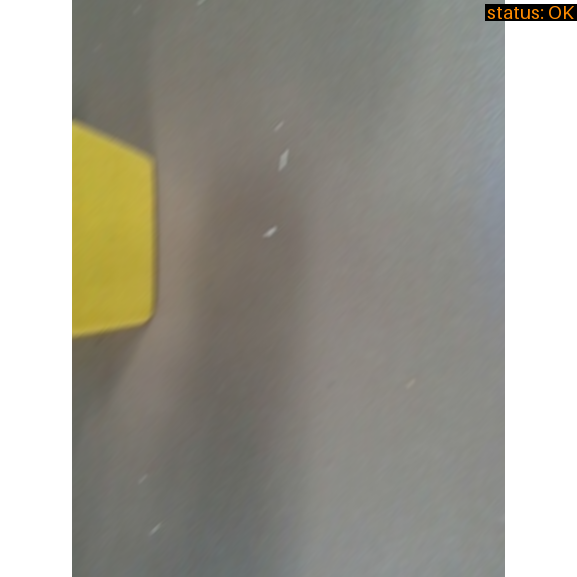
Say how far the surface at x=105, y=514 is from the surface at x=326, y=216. 0.113m
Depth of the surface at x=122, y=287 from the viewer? 0.152m
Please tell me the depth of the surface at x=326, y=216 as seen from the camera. 0.161m
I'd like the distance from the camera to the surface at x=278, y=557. 0.163m
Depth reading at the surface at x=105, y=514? 0.174m
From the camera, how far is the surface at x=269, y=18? 0.164m
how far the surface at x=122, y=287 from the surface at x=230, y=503 0.070m
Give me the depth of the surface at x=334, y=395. 0.160m
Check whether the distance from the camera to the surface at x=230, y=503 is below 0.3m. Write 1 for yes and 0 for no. 1
